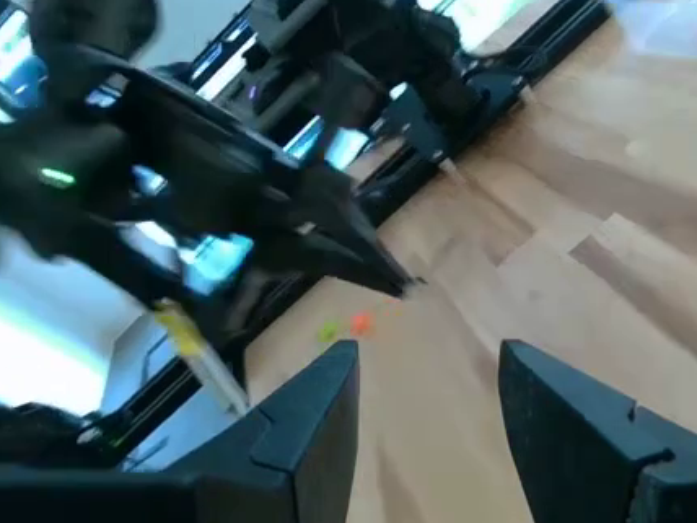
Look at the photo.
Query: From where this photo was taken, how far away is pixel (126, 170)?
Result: 29.5 cm
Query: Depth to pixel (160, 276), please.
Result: 56.8 cm
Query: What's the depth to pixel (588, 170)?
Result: 41.4 cm
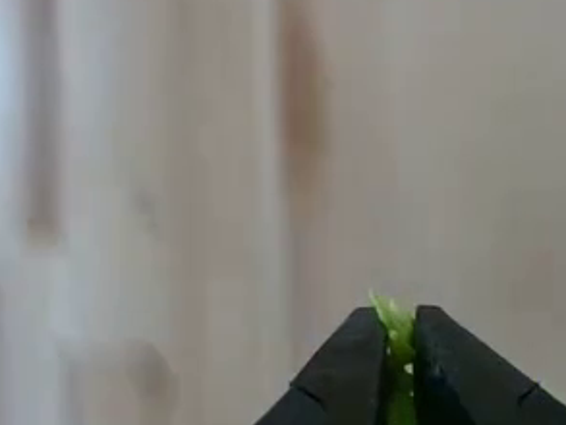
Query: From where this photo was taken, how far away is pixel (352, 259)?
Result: 19.7 cm
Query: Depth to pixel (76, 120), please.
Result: 24.1 cm
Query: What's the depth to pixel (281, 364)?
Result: 20.5 cm
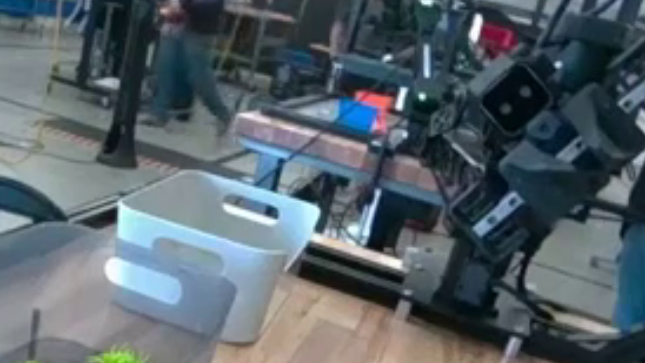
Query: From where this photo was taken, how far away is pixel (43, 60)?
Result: 487.0 cm
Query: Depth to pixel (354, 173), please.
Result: 185.0 cm
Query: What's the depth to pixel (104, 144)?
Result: 430.9 cm
